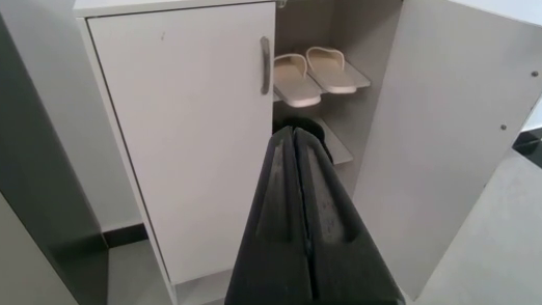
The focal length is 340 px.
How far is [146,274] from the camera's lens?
3.310 ft

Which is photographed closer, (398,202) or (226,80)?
(226,80)

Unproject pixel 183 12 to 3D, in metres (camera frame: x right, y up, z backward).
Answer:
(-0.131, 0.208, -0.498)

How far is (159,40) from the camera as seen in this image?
1.678 feet

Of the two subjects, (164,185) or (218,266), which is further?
(218,266)

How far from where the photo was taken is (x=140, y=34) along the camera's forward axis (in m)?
0.496

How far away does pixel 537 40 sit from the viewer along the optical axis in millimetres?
505

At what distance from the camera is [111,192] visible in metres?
0.958

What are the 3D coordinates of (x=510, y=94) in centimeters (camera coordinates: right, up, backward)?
(39.4, 9.5, -55.5)

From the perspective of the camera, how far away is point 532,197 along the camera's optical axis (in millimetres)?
1427

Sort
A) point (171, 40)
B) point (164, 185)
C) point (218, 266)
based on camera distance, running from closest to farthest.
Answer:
point (171, 40)
point (164, 185)
point (218, 266)

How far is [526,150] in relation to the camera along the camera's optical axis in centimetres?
175.0

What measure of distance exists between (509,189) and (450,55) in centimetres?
112.6

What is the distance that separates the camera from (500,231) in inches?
50.56

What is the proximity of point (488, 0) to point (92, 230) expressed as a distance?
140.4cm

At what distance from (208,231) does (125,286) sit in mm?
357

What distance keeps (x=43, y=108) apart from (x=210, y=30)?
0.490 meters

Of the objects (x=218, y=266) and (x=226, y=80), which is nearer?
(x=226, y=80)

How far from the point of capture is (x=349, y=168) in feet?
3.177

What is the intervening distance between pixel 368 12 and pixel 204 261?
74.2cm

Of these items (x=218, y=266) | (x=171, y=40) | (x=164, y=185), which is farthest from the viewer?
(x=218, y=266)

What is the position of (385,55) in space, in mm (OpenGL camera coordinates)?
(252, 214, -742)
